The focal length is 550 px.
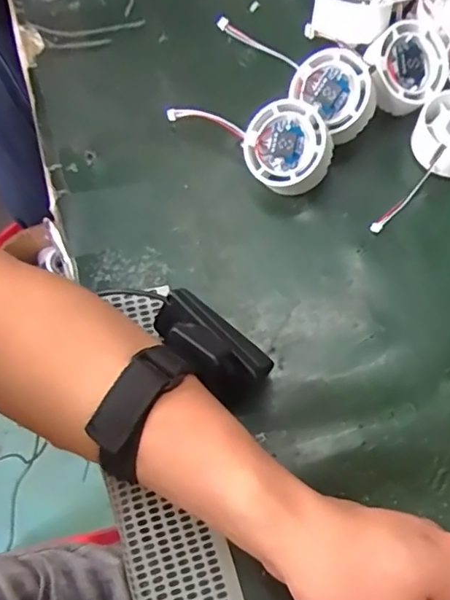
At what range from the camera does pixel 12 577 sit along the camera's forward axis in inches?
18.01

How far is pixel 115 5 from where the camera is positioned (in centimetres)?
45.2

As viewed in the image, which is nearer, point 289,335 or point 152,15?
point 289,335

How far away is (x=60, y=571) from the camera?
0.471 m

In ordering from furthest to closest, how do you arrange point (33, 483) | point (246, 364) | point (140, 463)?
1. point (33, 483)
2. point (246, 364)
3. point (140, 463)

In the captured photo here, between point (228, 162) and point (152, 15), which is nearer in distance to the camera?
point (228, 162)

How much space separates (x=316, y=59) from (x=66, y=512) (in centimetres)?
88.4

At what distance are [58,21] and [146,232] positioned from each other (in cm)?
20.5

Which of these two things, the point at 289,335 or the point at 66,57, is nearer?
the point at 289,335

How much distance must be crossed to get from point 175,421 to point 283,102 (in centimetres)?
22.4

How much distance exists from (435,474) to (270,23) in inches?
14.94

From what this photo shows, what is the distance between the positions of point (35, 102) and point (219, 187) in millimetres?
150

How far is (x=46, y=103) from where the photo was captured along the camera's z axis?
41.7 cm

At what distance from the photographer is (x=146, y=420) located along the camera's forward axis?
0.261 m

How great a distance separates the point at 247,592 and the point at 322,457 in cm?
8.5

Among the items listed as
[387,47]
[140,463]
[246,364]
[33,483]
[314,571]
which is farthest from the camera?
[33,483]

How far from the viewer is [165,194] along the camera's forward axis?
392 millimetres

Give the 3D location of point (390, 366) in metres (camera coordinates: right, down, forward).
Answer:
(0.102, 0.041, 0.332)

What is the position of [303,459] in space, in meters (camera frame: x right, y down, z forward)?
(0.045, 0.092, 0.310)

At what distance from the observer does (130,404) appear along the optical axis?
26.3cm

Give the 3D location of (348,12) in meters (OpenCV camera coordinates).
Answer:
(0.088, -0.203, 0.413)

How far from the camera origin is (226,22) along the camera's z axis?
387 mm

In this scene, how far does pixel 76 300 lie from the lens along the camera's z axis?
300mm
